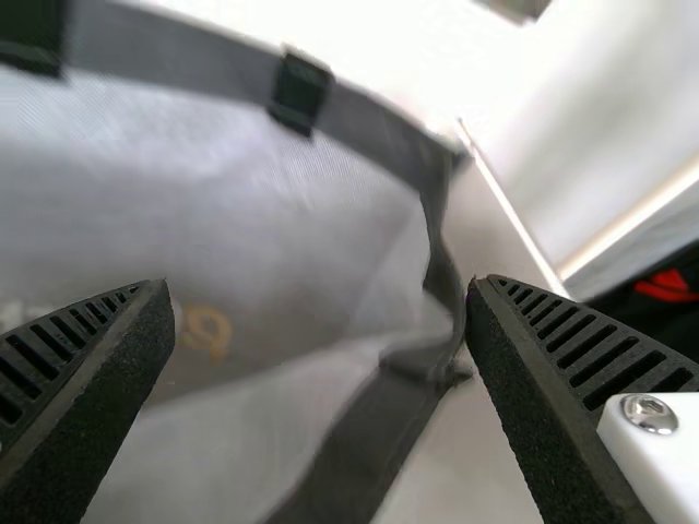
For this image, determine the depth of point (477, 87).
~550 millimetres

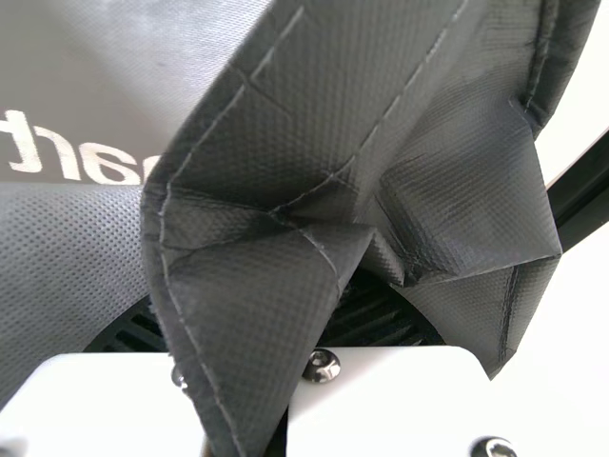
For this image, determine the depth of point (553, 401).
~329 millimetres

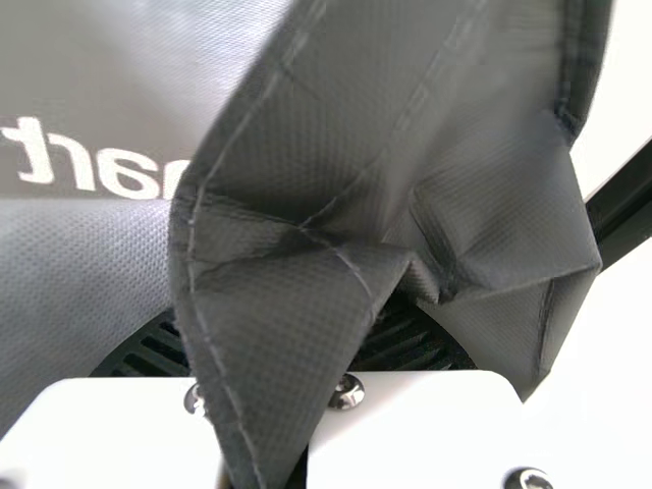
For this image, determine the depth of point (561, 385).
~345 millimetres

